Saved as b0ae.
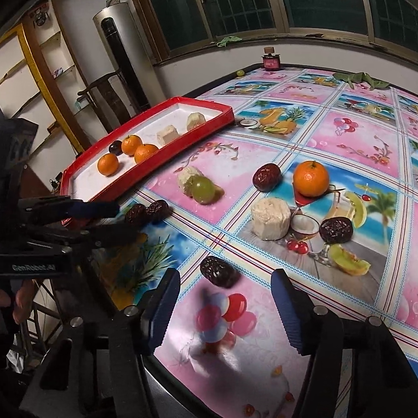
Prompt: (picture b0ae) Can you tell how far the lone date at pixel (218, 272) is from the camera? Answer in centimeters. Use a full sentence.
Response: The lone date at pixel (218, 272) sits 13.1 cm from the camera.

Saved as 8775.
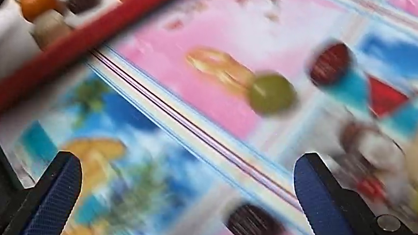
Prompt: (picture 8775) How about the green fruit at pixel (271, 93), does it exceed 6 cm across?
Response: no

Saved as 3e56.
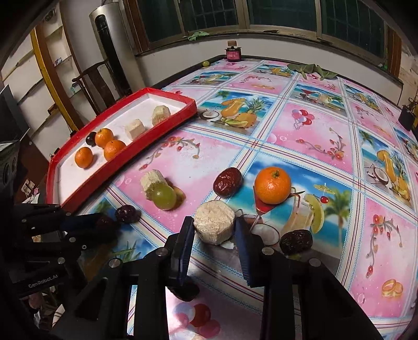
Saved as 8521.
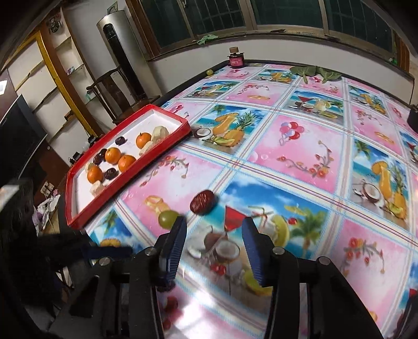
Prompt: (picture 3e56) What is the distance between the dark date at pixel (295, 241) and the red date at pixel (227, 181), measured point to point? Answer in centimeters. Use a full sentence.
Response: Taking depth into account, the dark date at pixel (295, 241) and the red date at pixel (227, 181) are 7.9 cm apart.

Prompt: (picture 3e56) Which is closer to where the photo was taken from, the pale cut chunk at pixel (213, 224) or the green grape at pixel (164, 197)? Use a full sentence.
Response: Comparing how far the pale cut chunk at pixel (213, 224) and the green grape at pixel (164, 197) are from the camera, the nearer is the pale cut chunk.

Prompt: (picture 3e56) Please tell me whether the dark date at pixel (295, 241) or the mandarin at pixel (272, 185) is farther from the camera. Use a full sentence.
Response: Ranking the dark date at pixel (295, 241) and the mandarin at pixel (272, 185) by depth, the farther comes out as the mandarin.

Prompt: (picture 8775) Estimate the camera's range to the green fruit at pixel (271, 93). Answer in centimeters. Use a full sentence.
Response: The depth at the green fruit at pixel (271, 93) is 17.2 cm.

